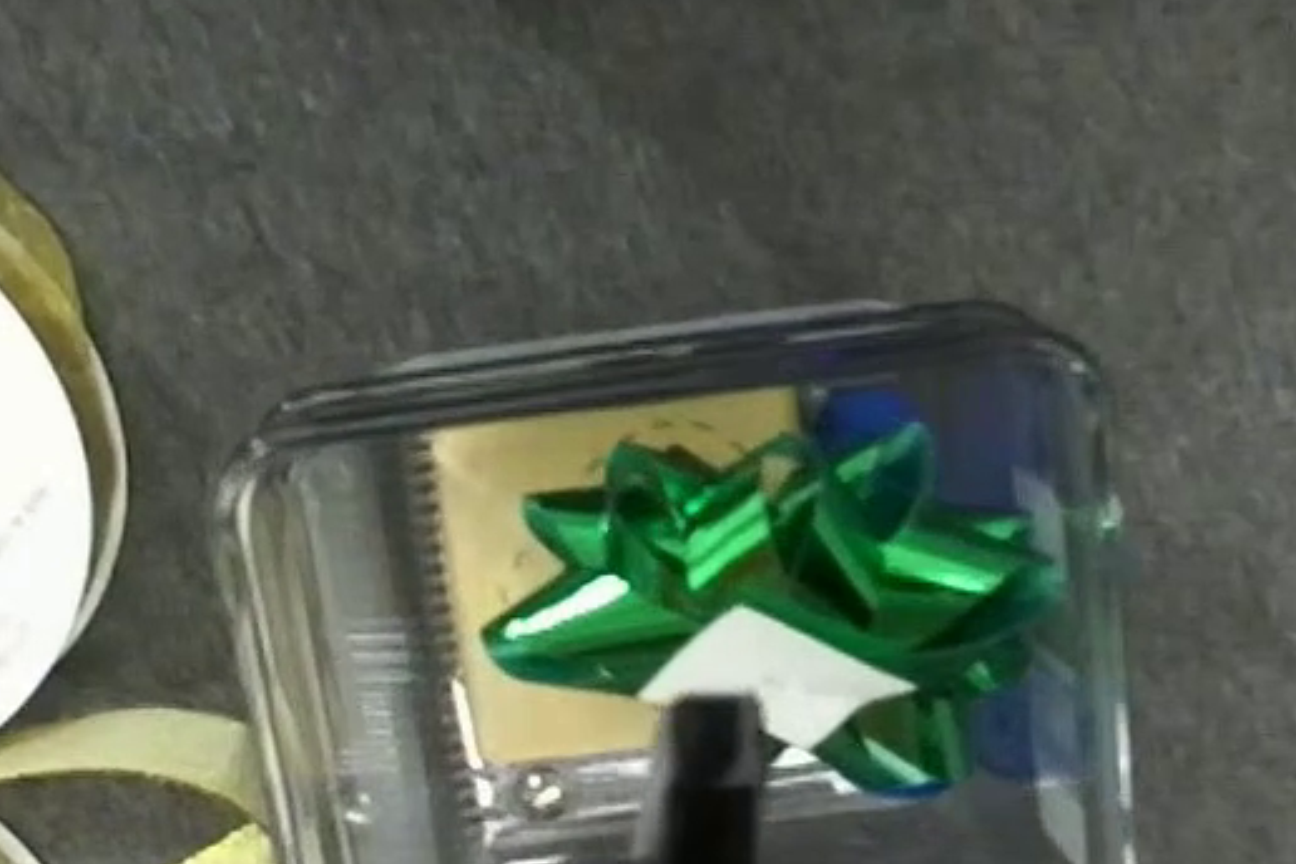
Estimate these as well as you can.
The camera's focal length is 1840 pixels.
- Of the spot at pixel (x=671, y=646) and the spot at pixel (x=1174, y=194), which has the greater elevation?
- It's the spot at pixel (x=671, y=646).
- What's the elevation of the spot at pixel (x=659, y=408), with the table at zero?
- It's 2.4 in up.
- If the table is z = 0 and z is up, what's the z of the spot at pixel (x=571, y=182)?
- Its height is 0.0 in.
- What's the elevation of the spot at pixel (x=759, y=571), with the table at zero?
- It's 3.7 in up.
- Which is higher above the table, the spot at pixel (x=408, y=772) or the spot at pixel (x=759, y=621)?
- It's the spot at pixel (x=759, y=621).
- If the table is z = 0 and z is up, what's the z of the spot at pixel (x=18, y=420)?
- Its height is 0.9 in.
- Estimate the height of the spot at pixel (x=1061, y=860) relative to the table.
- It's 3.1 in up.
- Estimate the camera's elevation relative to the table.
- It's 11.8 in up.
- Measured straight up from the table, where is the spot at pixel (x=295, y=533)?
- Its height is 2.8 in.
